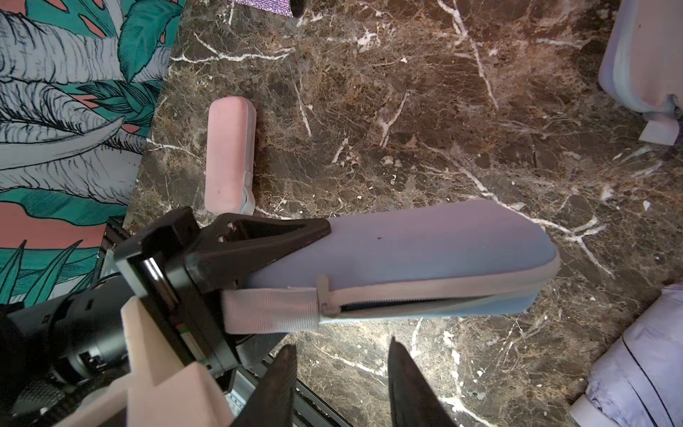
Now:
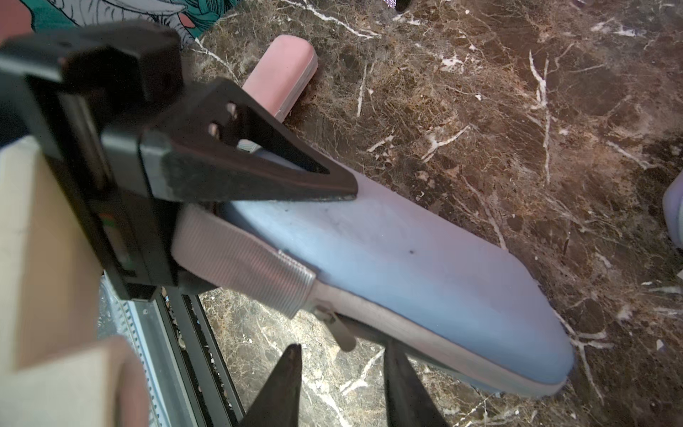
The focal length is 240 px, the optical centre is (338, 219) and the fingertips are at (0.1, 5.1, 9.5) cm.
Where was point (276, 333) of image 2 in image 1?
[333, 347]
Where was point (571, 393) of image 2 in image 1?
[584, 281]
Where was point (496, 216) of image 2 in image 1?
[464, 164]
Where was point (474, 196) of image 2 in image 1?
[438, 155]
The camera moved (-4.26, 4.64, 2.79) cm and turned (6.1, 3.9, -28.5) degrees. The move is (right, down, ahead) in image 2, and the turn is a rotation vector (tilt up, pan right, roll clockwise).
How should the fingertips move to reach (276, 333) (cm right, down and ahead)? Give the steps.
Same point in image 1: (333, 347)
Lens distortion: small, but non-square pixels can throw off triangulation
Depth ≈ 29.5 cm
Right of the camera ≈ -7.6 cm
Down from the camera ≈ 13.1 cm
Offset = (right, down, depth) - fingertips = (-7.6, 13.1, 29.5) - (0.1, 5.1, 9.5) = (-7.7, 8.0, 20.0) cm
Would closing now pinch that exact spot? no
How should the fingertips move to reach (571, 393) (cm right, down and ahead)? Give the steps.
Same point in image 1: (584, 281)
Lens distortion: small
Without the rotation = (584, 281) rotated by (-6.1, -3.9, 28.5) degrees = (502, 411)
Parallax in x = 502 - 571 = -69 px
Pixels from centre = 502 - 338 = 164 px
Depth = (focal length × move right - pixels from centre × move ahead) / parallax = (240 × (-4.26) - 164 × 2.79) / (-69) = (-1022.4 - 457.56) / (-69) = -1479.96 / (-69) = 21.4 cm
Right of the camera ≈ 21.0 cm
Down from the camera ≈ 14.5 cm
Offset = (right, down, depth) - fingertips = (21.0, 14.5, 21.4) - (0.1, 5.1, 9.5) = (20.9, 9.4, 11.9) cm
Would closing now pinch that exact spot? no
